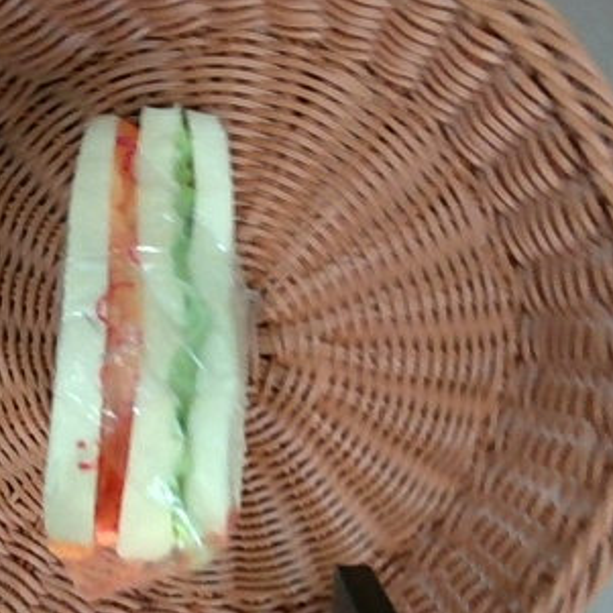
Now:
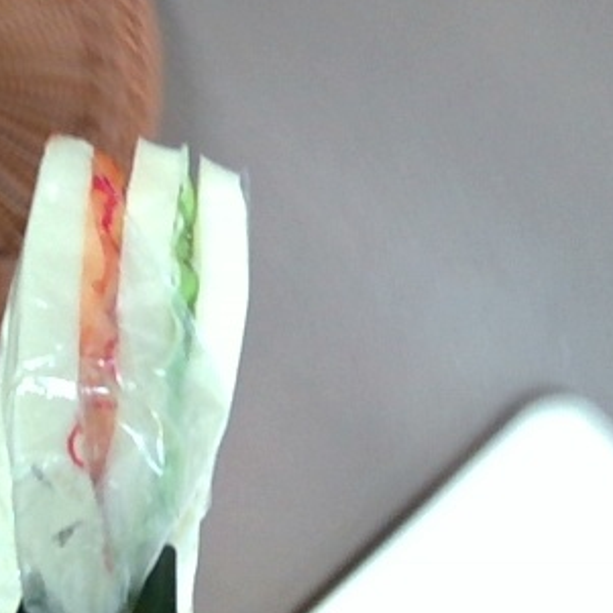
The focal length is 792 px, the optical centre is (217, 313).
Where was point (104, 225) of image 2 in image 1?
moved
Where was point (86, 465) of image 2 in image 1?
moved
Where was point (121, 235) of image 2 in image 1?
moved
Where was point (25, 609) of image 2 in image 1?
on the gripper
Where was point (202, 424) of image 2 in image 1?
moved
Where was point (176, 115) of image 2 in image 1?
hidden
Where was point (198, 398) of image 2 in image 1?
moved
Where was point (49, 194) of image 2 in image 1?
moved
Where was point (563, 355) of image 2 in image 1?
out of view
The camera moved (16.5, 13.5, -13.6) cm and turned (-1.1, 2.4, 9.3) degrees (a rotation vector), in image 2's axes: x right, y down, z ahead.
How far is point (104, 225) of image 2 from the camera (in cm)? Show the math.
In image 1: it moved, so can't triangulate
Depth ≈ 14.5 cm
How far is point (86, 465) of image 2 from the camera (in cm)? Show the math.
In image 1: it moved, so can't triangulate
Depth ≈ 13.0 cm
